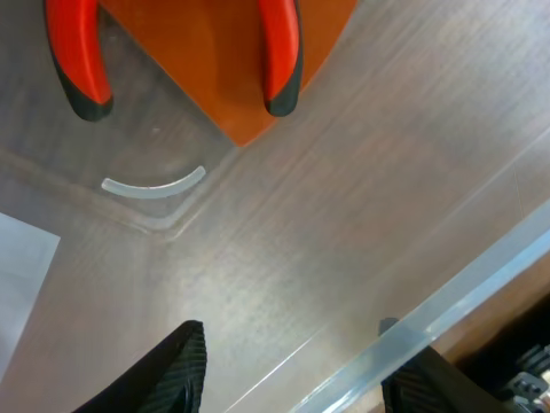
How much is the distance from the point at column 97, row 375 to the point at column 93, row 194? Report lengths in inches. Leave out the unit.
4.6
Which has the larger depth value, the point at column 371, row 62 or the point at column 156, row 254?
point at column 156, row 254
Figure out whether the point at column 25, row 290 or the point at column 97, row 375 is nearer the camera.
point at column 25, row 290
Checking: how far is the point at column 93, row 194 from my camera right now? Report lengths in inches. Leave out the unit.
5.8
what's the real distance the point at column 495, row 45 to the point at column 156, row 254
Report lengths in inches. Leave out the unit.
6.7
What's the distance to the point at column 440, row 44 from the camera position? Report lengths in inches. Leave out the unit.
5.6
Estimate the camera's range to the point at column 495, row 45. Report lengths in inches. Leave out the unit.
5.9
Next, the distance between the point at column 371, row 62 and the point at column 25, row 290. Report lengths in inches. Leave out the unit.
6.8
